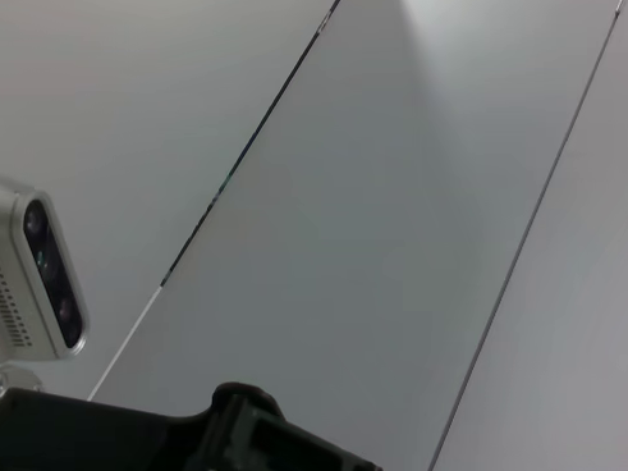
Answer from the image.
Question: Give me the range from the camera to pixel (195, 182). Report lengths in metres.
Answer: 0.937 metres

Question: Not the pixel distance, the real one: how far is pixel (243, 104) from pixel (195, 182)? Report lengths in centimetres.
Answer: 12.5 centimetres

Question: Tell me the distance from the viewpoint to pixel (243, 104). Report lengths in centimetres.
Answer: 98.5 centimetres

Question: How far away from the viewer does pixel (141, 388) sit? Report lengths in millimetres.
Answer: 830 millimetres

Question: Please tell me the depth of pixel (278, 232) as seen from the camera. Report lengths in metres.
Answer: 0.869 metres

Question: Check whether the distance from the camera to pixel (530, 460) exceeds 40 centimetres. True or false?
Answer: true

